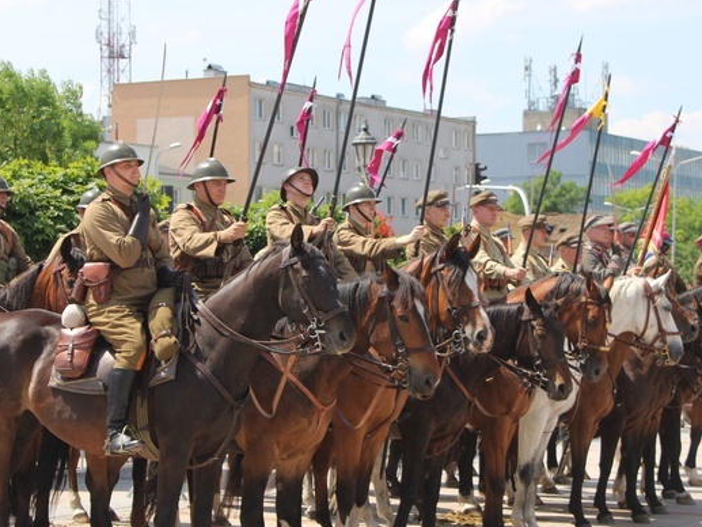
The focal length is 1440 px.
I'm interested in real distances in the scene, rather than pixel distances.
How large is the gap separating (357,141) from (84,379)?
537 inches

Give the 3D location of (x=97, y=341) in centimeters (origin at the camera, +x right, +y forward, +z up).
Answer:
(-193, 1092, -59)

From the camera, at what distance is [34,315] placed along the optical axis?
11572 millimetres

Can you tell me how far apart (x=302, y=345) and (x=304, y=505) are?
761 cm

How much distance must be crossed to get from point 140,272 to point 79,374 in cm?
90

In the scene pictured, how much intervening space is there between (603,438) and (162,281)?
7797 mm

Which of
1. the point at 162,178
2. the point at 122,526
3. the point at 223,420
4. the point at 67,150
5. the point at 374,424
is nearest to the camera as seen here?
the point at 223,420

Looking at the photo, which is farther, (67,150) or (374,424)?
(67,150)

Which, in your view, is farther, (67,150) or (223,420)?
(67,150)

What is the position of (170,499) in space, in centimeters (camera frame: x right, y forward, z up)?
(-132, 1048, -173)

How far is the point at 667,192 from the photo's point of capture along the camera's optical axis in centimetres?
2270

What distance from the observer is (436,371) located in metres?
11.8

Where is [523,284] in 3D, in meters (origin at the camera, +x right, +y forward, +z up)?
(1.97, 16.45, -0.24)

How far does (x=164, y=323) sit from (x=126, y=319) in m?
0.38

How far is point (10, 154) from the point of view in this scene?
6301 cm

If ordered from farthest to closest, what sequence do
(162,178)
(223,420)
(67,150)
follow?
(162,178), (67,150), (223,420)

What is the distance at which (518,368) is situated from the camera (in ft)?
45.9

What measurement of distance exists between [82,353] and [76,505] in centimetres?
583

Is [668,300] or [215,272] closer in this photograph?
[215,272]

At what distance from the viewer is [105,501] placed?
40.5ft

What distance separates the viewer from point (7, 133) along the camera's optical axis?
65841mm

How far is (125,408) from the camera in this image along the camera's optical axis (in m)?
10.5

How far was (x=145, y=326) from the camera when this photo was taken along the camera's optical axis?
35.5ft
